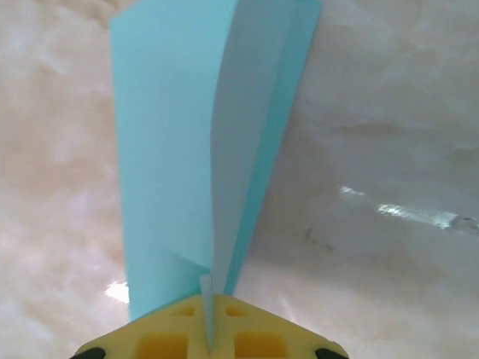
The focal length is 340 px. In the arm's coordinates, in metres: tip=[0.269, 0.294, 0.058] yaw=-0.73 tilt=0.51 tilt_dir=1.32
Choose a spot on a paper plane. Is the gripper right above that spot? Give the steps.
Paper plane: at (184, 122)
Where the gripper would land: (242, 267)
Offset right in the picture ~ -0.026 m
Offset up in the picture ~ 0.063 m
Picture right, in the arm's axes = (cos(yaw), sin(yaw)) = (cos(-0.73), sin(-0.73)) = (0.745, -0.667)
Picture up, in the arm's axes = (-sin(yaw), cos(yaw)) = (0.667, 0.745)
Move = offset right * picture right + offset up * picture up = -0.026 * (0.745, -0.667) + 0.063 * (0.667, 0.745) = (0.023, 0.064) m
Goal = tip + move = (0.269, 0.294) + (0.023, 0.064) = (0.292, 0.358) m
Distance to move = sqrt(0.023**2 + 0.064**2) = 0.068 m
Lined up (within 0.02 m)? 0.068 >= 0.02, so no
